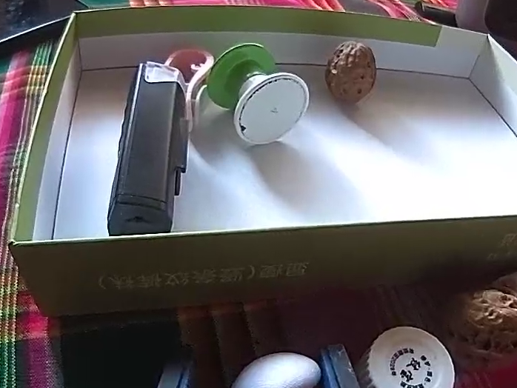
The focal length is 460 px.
**If I'm looking through this camera, how far away is the green-and-white spool at (x=261, y=101), in cm? Tell me briefly.**
17 cm.

**Which is closer: the phone at (x=9, y=9), the white cap at (x=409, y=375)? Tell me briefly.**
That would be the white cap.

**For this image, determine the depth of the green-sided box at (x=184, y=275). In cm, please. Tell me briefly.**
Roughly 12 cm.

**The walnut at (x=350, y=72) and the grey mushroom-shaped knob at (x=274, y=380): which one is nearer to the camera? Tell me briefly.**
The nearer one is the grey mushroom-shaped knob.

**Check whether the width of the walnut at (x=350, y=72) is under 1 cm.**
no

